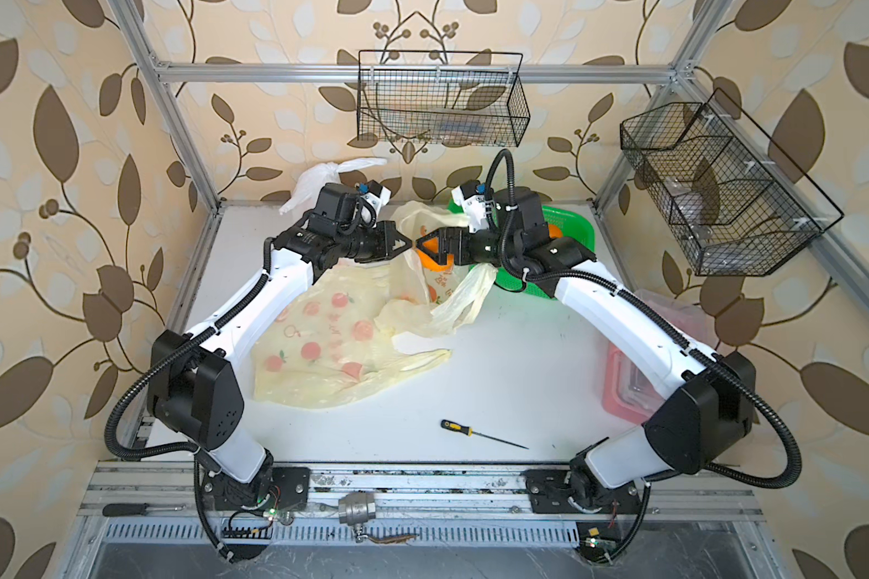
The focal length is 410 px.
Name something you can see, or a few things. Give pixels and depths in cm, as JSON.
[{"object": "yellow black screwdriver", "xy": [446, 424], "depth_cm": 82.0}, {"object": "black handled tool on rail", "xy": [140, 508], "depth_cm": 72.5}, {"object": "metal cylinder fitting", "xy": [357, 508], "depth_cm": 70.0}]
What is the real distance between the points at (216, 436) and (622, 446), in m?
0.539
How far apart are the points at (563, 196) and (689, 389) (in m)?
0.915
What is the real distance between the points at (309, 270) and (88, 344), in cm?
49.9
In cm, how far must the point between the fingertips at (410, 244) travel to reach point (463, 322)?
18.0
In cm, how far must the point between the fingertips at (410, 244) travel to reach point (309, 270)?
27.1
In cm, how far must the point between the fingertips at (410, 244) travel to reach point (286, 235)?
27.4
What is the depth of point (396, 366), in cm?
89.6
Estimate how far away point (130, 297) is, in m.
0.892
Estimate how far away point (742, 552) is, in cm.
70.0
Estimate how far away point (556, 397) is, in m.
0.868
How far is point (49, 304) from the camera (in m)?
0.670
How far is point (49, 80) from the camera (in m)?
0.669
